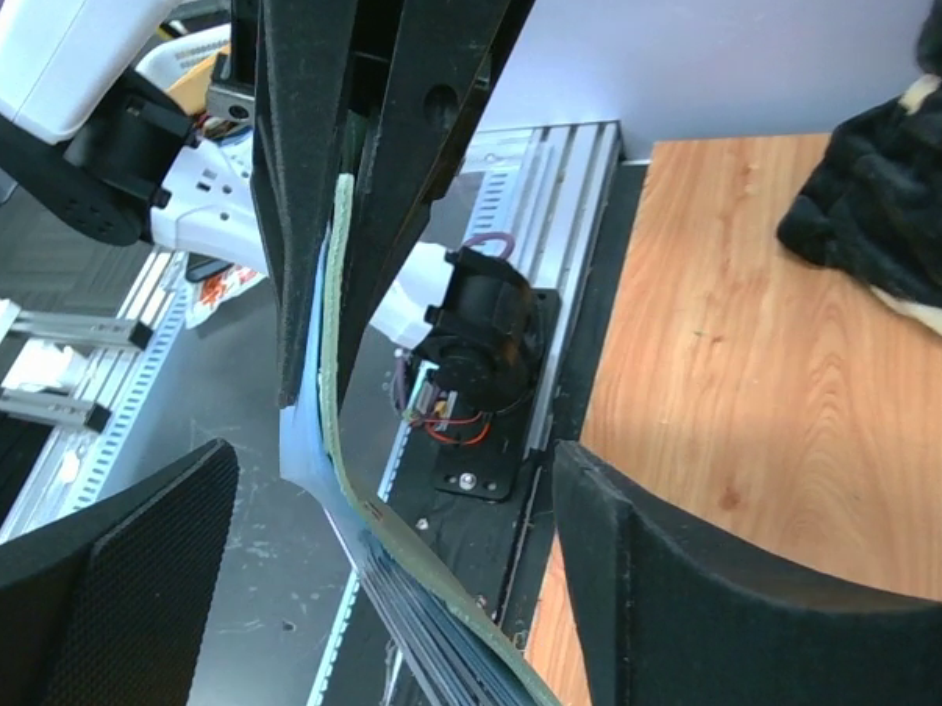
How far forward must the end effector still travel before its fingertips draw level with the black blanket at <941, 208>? around 10.6 inches
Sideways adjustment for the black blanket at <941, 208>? right 13.1 inches
